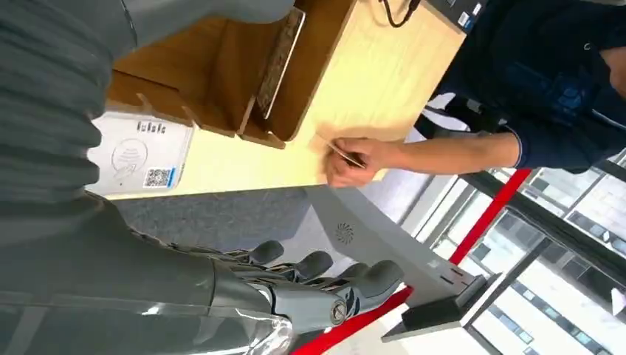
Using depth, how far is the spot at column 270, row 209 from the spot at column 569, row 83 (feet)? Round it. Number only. 5
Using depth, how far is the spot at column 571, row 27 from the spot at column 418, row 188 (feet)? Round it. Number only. 8
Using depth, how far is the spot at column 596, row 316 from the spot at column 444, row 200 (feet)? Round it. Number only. 5
